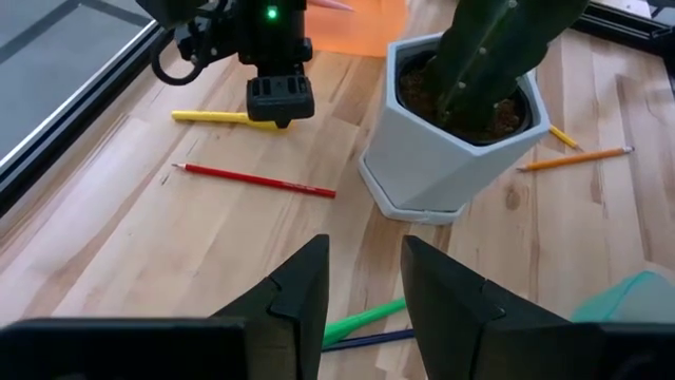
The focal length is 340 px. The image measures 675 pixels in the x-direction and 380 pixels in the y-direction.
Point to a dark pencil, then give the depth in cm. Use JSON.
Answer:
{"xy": [368, 340], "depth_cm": 29.6}

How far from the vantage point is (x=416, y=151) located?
27.1cm

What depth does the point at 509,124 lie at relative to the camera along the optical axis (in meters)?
0.279

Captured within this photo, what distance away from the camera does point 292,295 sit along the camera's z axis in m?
0.066

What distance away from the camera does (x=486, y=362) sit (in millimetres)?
59

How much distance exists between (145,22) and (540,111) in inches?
80.51

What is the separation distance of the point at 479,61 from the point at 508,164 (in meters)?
0.098

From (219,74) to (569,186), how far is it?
45.8 centimetres

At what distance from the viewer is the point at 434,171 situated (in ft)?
0.892

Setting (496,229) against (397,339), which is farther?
(496,229)

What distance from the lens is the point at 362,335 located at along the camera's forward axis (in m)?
0.299

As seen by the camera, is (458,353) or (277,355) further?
(458,353)

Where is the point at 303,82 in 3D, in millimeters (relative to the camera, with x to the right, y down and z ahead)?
(-33, -98, 303)

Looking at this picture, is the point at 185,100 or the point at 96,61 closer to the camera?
the point at 185,100

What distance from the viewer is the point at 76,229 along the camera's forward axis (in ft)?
1.015

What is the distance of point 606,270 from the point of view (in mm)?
367

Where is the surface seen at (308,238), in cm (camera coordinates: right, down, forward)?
(-3.1, 4.4, 33.8)

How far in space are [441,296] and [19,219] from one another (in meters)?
0.390
